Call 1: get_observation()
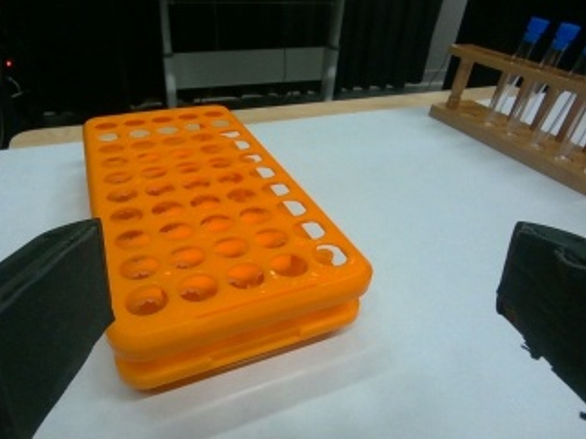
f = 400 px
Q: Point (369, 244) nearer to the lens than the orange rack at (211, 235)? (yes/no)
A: No
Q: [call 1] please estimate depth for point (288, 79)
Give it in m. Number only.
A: 1.908
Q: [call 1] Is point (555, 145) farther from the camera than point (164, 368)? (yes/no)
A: Yes
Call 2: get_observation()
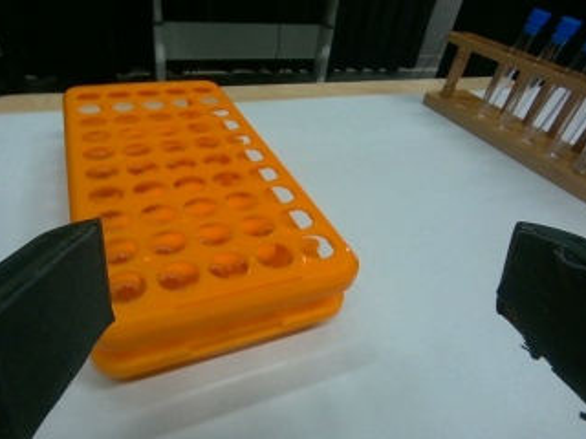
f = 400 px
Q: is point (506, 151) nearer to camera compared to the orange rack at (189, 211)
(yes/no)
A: No
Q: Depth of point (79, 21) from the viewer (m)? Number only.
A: 1.445
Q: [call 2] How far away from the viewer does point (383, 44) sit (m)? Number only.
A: 2.539
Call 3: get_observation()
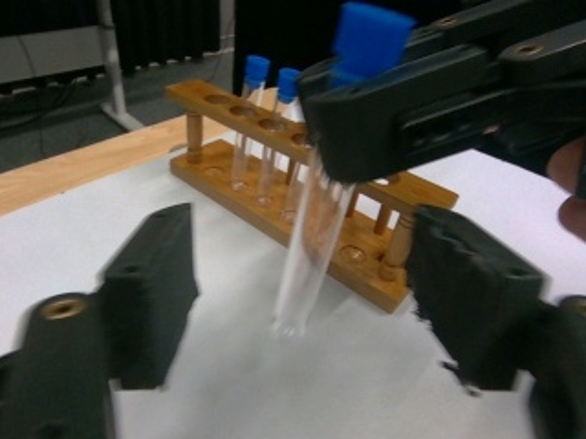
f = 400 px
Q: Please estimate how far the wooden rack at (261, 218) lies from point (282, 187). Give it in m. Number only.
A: 0.048
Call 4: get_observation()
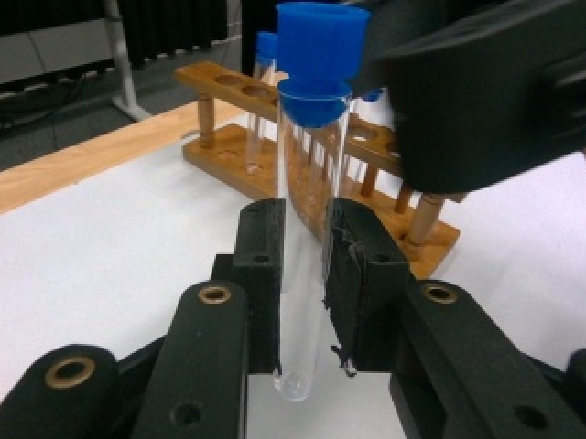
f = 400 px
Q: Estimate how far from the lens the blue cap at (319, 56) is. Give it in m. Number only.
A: 0.060
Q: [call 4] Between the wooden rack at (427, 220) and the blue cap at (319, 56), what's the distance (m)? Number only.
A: 0.211
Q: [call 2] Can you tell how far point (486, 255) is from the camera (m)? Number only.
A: 0.290
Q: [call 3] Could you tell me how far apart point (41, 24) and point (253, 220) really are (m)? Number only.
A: 1.883
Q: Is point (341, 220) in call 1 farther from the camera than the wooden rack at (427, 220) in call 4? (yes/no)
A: Yes
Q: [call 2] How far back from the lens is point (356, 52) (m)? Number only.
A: 2.487
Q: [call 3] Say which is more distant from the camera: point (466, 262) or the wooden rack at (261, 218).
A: wooden rack at (261, 218)
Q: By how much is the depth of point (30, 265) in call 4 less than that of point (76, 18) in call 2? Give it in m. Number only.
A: 1.191
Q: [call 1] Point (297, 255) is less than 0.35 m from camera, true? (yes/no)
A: Yes
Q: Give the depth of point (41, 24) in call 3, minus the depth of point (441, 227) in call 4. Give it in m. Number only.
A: 1.336
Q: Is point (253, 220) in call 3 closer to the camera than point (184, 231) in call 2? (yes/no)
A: No
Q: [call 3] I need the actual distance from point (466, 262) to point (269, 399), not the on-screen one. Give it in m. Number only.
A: 0.175
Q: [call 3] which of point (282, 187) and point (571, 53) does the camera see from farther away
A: point (282, 187)
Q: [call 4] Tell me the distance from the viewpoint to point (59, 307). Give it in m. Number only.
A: 0.236
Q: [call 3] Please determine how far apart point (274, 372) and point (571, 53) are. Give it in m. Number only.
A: 0.205
